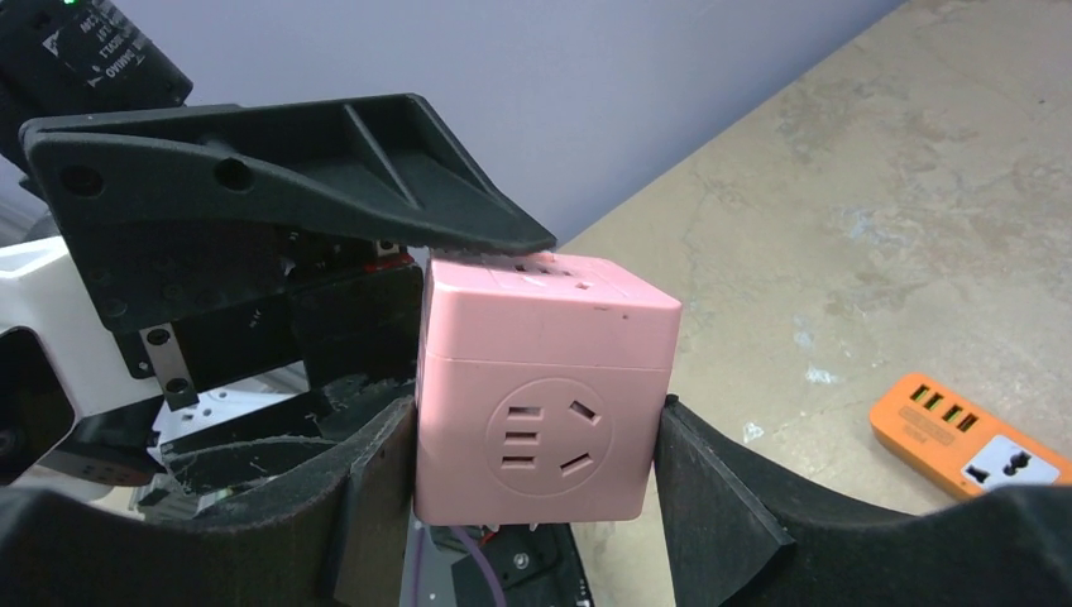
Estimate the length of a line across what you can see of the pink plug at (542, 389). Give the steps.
Actual size: about 5.8 cm
Endpoints: (417, 387), (665, 392)
Size in pixels = sqrt((665 - 417)^2 + (392 - 387)^2) = 248 px
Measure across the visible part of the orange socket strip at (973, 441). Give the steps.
Actual size: about 5.4 cm
Endpoints: (945, 490), (990, 415)
Size in pixels = sqrt((990 - 945)^2 + (490 - 415)^2) = 87 px
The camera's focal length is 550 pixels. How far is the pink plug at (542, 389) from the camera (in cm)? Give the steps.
Distance = focal length * actual size / size in pixels = 550 * 5.8 / 248 = 12.9 cm
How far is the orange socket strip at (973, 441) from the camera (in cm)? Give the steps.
Distance = focal length * actual size / size in pixels = 550 * 5.4 / 87 = 34.1 cm
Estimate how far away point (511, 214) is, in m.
0.145
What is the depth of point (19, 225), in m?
0.539
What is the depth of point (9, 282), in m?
0.152
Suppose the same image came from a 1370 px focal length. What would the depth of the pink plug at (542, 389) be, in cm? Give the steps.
Distance = focal length * actual size / size in pixels = 1370 * 5.8 / 248 = 32.0 cm
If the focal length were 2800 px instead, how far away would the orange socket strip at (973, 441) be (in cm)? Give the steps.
Distance = focal length * actual size / size in pixels = 2800 * 5.4 / 87 = 173.8 cm
